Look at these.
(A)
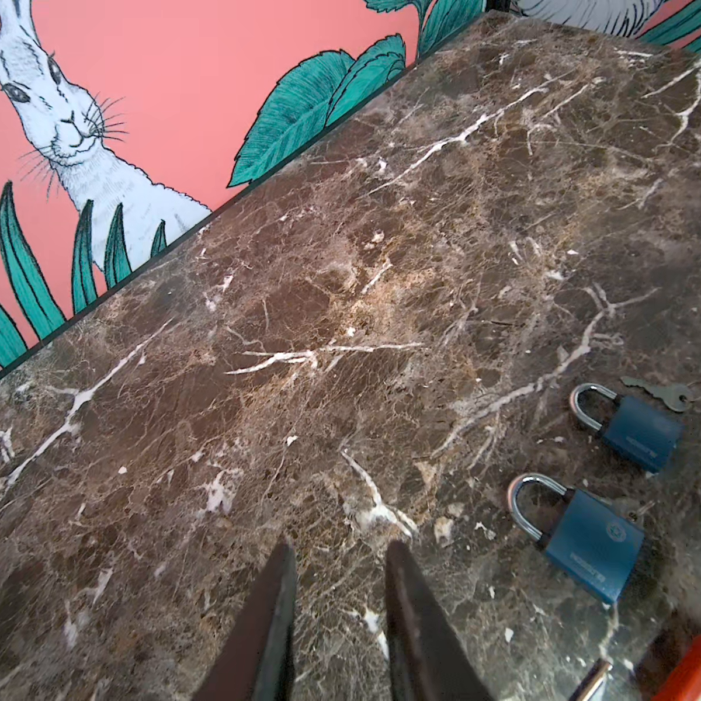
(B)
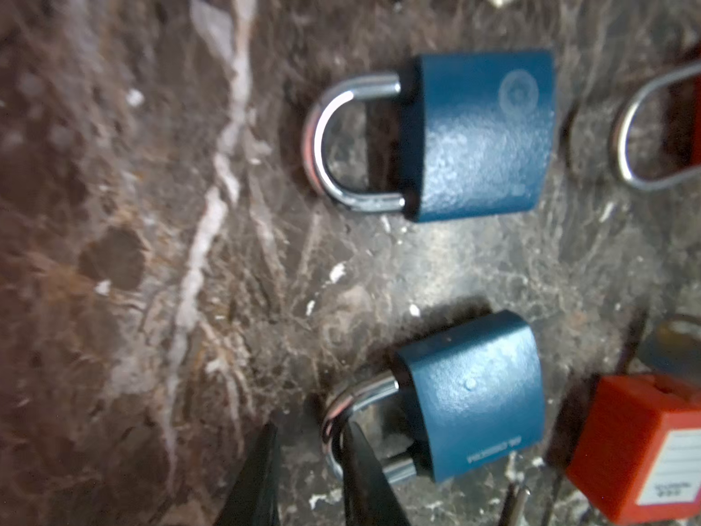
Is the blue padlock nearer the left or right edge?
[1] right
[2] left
[1]
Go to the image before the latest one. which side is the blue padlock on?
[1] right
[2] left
[1]
